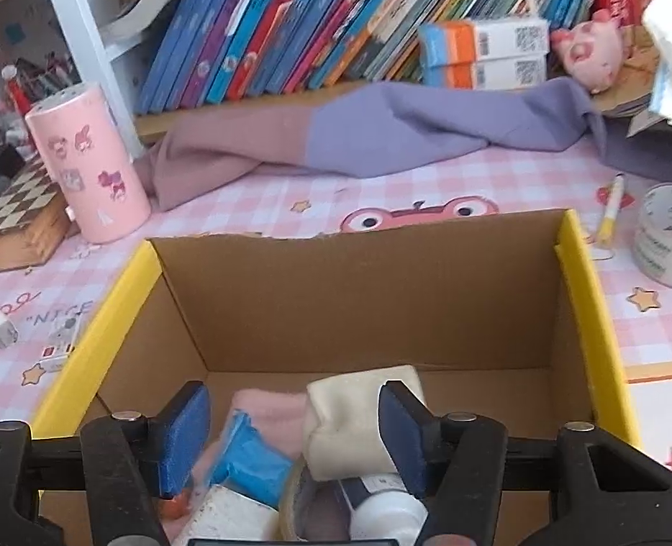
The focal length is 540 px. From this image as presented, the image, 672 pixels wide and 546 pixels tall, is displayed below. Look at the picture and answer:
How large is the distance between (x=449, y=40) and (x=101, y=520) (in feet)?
1.911

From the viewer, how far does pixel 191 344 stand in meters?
0.346

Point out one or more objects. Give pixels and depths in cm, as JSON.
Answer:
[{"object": "marker", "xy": [611, 211], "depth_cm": 42.2}, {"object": "cream cloth", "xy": [360, 420], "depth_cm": 22.5}]

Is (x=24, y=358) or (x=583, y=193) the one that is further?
(x=583, y=193)

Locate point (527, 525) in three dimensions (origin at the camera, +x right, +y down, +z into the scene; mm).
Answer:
(90, 115, 217)

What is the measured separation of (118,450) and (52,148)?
49.2 centimetres

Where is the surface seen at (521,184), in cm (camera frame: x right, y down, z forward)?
(17.9, -8.4, 49.2)

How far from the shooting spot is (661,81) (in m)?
0.382

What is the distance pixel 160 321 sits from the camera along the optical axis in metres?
0.305

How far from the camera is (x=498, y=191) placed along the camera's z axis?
0.489 meters

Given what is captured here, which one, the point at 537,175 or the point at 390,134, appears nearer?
the point at 537,175

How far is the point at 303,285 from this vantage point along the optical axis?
0.990ft

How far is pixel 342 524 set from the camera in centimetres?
21.3

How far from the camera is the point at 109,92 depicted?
0.620 metres

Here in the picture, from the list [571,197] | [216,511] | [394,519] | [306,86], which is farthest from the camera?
[306,86]

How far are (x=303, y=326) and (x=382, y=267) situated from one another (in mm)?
66

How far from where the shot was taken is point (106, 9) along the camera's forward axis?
0.624 metres

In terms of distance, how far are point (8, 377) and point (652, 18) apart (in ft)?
2.175
